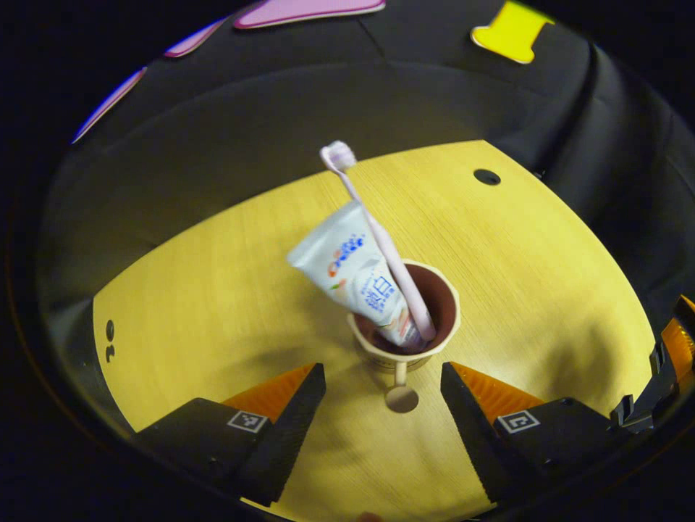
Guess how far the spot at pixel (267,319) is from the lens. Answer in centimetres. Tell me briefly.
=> Estimated at 26.6 cm.
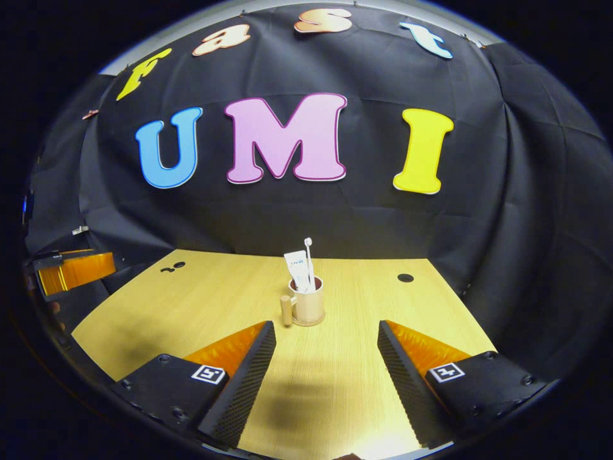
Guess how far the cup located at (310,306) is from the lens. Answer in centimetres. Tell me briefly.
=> Estimated at 42.7 cm.
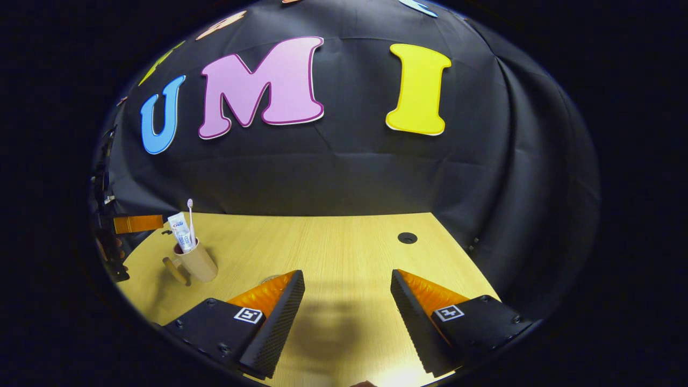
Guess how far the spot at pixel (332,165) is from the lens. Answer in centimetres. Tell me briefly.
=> Estimated at 45.4 cm.
